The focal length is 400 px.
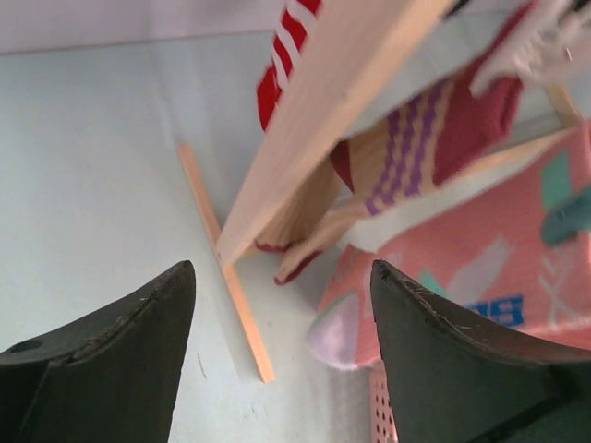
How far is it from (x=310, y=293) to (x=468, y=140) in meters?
0.294

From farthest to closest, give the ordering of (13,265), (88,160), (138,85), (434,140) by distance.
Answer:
(138,85)
(88,160)
(13,265)
(434,140)

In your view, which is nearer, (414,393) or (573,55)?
(414,393)

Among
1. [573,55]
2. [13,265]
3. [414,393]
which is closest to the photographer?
[414,393]

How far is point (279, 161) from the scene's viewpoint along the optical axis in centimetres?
18.2

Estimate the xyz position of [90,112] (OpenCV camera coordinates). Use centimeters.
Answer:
(-23.1, -12.3, 43.8)

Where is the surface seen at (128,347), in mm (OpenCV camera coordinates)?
(-36, 28, 85)

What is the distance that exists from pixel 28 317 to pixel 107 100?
0.811 ft

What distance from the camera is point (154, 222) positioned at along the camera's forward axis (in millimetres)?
429

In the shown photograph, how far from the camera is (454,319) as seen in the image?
9.0 centimetres

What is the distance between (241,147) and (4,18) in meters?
0.275

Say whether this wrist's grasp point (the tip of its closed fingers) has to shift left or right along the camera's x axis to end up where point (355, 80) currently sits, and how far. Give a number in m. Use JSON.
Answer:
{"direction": "right", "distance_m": 0.022}

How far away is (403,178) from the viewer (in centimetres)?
23.6

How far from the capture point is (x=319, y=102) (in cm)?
13.3

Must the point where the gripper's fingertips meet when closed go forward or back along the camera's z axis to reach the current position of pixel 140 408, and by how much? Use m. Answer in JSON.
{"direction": "back", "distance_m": 0.057}

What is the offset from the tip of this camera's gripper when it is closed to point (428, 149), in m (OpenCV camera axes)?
(0.078, -0.058, 0.072)

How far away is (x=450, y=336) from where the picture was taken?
0.260 ft

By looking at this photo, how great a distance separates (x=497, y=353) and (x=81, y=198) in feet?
1.432

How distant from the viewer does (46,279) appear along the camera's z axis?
1.266ft

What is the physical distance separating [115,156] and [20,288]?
16.4cm

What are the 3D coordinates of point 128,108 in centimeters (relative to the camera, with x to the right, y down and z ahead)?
(-19.3, -13.1, 45.2)

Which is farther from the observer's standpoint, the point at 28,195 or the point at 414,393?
the point at 28,195

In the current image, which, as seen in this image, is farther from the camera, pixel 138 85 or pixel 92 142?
pixel 138 85

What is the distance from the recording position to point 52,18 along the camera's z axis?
413 mm

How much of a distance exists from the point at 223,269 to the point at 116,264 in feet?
0.360

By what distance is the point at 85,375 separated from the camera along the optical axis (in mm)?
67

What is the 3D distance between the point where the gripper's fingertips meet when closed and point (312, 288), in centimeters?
31.8
